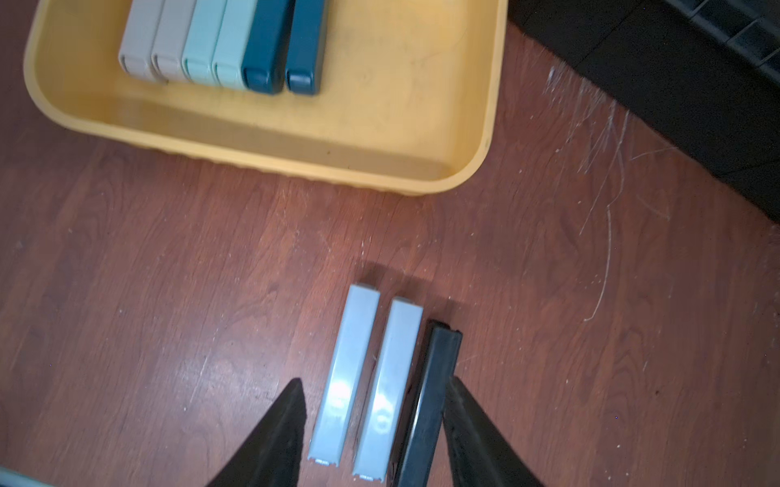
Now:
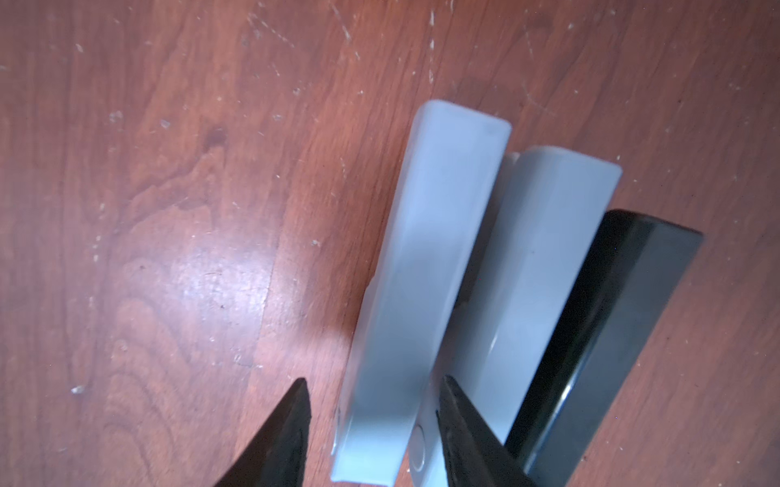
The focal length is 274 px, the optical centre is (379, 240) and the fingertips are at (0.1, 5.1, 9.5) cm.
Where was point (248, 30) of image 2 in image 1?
[292, 249]
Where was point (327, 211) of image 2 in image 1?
[317, 319]
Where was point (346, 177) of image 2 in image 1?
[326, 305]
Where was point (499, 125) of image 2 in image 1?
[375, 294]
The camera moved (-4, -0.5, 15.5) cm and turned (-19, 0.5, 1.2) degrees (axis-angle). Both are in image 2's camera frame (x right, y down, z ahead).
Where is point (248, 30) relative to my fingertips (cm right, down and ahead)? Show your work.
Same point in image 1: (292, 249)
Lens distortion: small, but non-square pixels can throw off triangulation
Depth by eye ~ 10.0 cm
Right of the camera ~ -4.8 cm
Down from the camera ~ -7.1 cm
From the fingertips = (right, down, depth) - fingertips = (-4.8, -7.1, 10.0) - (0.1, 5.1, 9.5) = (-4.9, -12.2, 0.5) cm
If I closed now, would that point be between the fingertips? no
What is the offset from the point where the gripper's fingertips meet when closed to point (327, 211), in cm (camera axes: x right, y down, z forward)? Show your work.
Same point in image 1: (317, 319)
Lens distortion: small, but non-square pixels can throw off triangulation
Depth by eye ~ 11.5 cm
Right of the camera = (x - centre x) * depth / focal length = (327 - 379) * 11.5 / 274 = -2.2 cm
Down from the camera = (y - centre y) * depth / focal length = (211 - 240) * 11.5 / 274 = -1.2 cm
From the fingertips = (right, down, depth) - fingertips = (-2.2, -1.2, 11.5) - (0.1, 5.1, 9.5) = (-2.3, -6.3, 2.0) cm
If I closed now, would that point be between the fingertips? no
